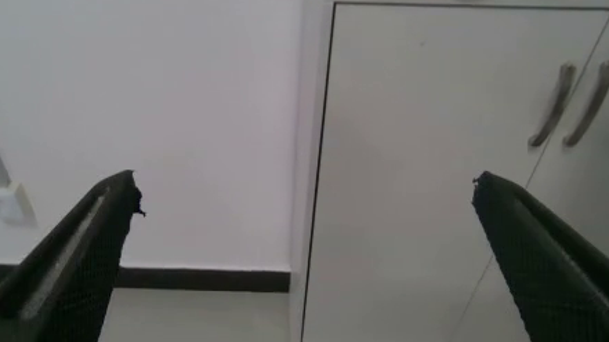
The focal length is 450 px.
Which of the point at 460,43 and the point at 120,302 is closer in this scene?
the point at 460,43

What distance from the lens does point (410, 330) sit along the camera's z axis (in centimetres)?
61.6

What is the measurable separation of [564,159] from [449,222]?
0.121 metres

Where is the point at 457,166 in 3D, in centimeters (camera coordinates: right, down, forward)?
(14.5, -0.4, 44.3)

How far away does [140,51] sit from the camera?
599 mm

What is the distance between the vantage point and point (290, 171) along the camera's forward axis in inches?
28.60

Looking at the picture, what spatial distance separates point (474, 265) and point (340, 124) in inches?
10.27

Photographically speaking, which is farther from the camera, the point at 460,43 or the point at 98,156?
the point at 98,156

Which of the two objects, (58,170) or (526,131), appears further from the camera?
(58,170)

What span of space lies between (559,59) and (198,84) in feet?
1.420

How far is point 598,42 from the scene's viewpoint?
15.03 inches

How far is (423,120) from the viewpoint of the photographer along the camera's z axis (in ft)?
1.345

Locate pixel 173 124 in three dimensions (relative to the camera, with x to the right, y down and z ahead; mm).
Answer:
(-196, -68, 665)

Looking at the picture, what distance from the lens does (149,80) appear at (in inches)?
24.57

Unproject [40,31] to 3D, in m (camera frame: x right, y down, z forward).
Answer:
(-0.343, -0.182, 0.573)

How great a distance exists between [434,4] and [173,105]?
412 mm

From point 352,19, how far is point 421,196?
0.197 metres

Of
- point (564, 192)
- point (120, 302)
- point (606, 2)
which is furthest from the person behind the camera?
point (120, 302)

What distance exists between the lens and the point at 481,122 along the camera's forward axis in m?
0.415

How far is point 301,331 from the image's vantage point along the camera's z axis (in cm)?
60.0

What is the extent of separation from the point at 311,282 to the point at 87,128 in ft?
1.328

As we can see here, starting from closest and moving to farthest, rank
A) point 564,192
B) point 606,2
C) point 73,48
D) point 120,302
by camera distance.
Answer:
point 606,2
point 564,192
point 73,48
point 120,302

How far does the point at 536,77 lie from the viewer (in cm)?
39.5
